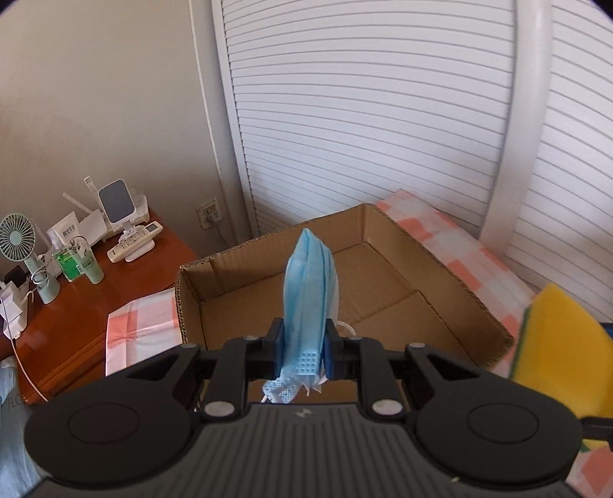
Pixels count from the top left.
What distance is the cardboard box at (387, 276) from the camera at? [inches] 13.4 inches.
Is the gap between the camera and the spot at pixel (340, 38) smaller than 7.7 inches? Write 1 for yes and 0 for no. 0
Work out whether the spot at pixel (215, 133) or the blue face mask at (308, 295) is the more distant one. The spot at pixel (215, 133).
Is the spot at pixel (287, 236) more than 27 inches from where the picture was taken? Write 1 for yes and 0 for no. 0
